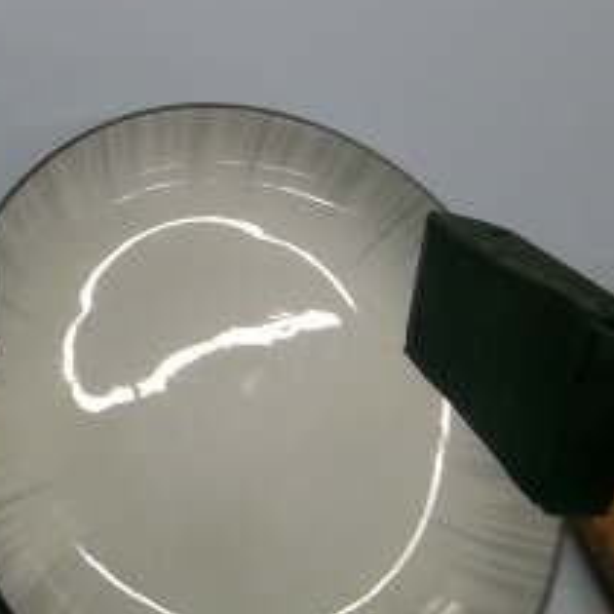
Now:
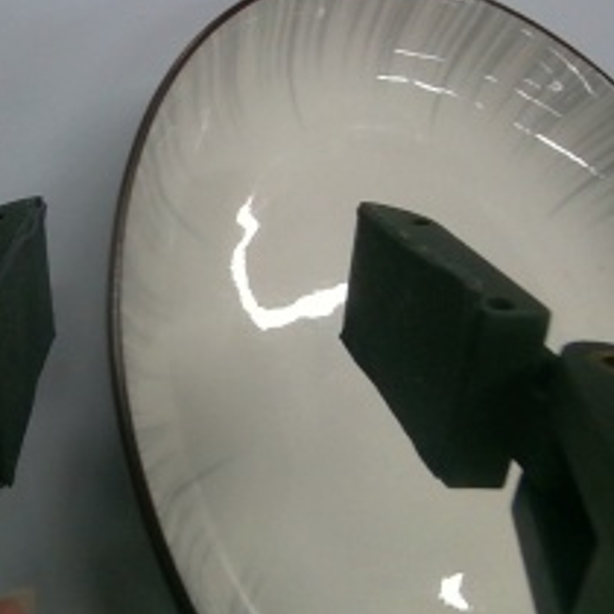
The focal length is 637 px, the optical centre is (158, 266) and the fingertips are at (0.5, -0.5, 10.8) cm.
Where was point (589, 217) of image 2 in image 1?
[385, 263]
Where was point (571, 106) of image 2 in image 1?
[353, 181]
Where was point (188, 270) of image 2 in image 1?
[21, 350]
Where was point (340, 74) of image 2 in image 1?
[155, 181]
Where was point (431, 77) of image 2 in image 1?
[237, 175]
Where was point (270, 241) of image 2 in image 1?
[103, 318]
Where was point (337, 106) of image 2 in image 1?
[160, 204]
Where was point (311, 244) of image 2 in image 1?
[143, 317]
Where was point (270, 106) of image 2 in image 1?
[97, 212]
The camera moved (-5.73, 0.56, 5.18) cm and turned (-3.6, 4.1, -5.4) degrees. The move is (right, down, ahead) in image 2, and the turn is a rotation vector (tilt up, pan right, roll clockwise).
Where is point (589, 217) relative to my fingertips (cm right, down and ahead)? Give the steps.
Same point in image 1: (385, 263)
Lens distortion: small
Without the rotation = (385, 263) rotated by (3.6, -4.1, 5.4) degrees = (336, 242)
Disparity in x = 336 - 589 = -253 px
Pixels from centre = 336 - 158 = 178 px
Depth = (focal length × move right - pixels from centre × move ahead) / disparity = (637 × (-5.73) - 178 × 5.18) / (-253) = (-3650.01 - 922.04) / (-253) = -4572.05 / (-253) = 18.1 cm
Right of the camera ≈ 12.4 cm
Down from the camera ≈ -1.4 cm
From the fingertips = (right, down, depth) - fingertips = (12.4, -1.4, 18.1) - (0.5, -0.5, 10.8) = (11.9, -0.9, 7.3) cm
Between the fingers? no
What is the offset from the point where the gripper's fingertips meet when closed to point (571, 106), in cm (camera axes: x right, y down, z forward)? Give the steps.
Same point in image 1: (353, 181)
Lens distortion: small
Without the rotation = (353, 181) rotated by (3.6, -4.1, 5.4) degrees = (315, 158)
Disparity in x = 315 - 571 = -256 px
Pixels from centre = 315 - 158 = 157 px
Depth = (focal length × move right - pixels from centre × move ahead) / disparity = (637 × (-5.73) - 157 × 5.18) / (-256) = (-3650.01 - 813.26) / (-256) = -4463.27 / (-256) = 17.4 cm
Right of the camera = (x - centre x) × depth / focal length = (571 - 158) × 17.4 / 637 = 11.3 cm
Down from the camera = (y - centre y) × depth / focal length = (106 - 266) × 17.4 / 637 = -4.4 cm
From the fingertips = (right, down, depth) - fingertips = (11.3, -4.4, 17.4) - (0.5, -0.5, 10.8) = (10.8, -3.9, 6.6) cm
Between the fingers? no
